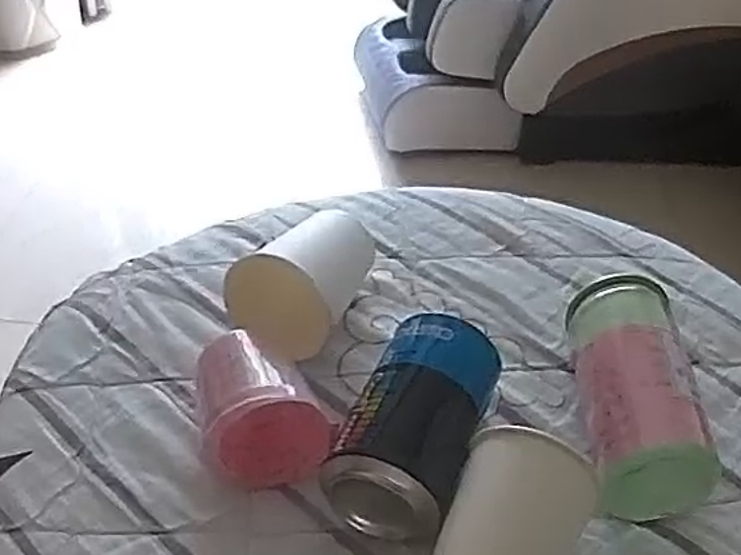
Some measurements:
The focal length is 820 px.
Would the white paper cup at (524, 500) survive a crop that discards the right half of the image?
no
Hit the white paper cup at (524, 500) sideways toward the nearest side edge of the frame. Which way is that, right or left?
right
